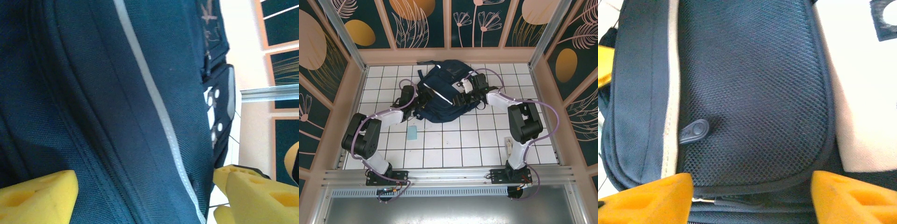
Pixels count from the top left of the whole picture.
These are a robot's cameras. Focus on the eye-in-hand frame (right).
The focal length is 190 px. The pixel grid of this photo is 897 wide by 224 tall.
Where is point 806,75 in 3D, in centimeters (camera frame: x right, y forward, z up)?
(3.3, 10.2, 2.1)

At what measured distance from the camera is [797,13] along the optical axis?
11.3cm

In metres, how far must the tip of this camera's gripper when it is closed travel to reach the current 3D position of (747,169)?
0.008

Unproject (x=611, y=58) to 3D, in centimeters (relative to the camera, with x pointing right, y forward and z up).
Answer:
(-13.8, 18.4, 5.6)

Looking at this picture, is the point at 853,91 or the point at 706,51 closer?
the point at 853,91

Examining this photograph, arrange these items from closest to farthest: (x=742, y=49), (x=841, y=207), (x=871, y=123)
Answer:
1. (x=841, y=207)
2. (x=871, y=123)
3. (x=742, y=49)

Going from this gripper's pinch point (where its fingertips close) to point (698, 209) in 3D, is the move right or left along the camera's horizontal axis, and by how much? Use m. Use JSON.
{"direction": "left", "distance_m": 0.031}

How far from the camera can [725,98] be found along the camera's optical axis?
11.5cm

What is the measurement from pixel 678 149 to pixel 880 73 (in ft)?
0.400

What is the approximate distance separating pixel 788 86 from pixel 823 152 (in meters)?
0.040

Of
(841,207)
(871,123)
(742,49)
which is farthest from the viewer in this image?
(742,49)

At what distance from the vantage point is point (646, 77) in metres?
0.138

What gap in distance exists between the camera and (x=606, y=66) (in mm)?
183

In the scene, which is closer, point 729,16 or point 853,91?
point 853,91

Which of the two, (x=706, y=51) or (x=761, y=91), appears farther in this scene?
(x=706, y=51)

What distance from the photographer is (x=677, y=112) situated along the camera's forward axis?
119 mm

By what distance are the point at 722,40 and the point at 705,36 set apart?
0.015m

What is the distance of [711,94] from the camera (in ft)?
0.389

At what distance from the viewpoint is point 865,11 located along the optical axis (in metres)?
0.104

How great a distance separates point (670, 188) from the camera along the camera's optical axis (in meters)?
0.074

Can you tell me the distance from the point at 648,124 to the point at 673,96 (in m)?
0.027

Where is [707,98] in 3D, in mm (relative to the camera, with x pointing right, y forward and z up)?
(-25, 118, 10)

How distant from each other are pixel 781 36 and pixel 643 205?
11.2cm

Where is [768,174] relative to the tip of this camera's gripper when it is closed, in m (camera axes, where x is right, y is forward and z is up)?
(0.009, 0.001, 0.003)

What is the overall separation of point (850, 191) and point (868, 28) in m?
0.088

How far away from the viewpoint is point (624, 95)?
14.2cm

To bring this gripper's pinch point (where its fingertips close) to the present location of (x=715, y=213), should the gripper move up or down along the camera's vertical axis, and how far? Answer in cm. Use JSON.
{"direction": "down", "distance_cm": 2.5}
